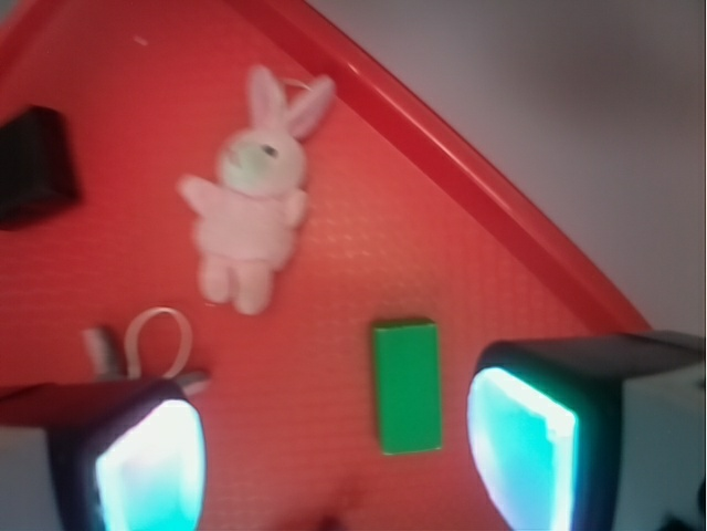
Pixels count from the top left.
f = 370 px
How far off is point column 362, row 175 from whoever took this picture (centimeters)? Roughly 17.2 cm
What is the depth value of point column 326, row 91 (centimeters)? Roughly 16.3 cm
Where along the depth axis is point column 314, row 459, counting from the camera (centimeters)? Roughly 17.5 cm
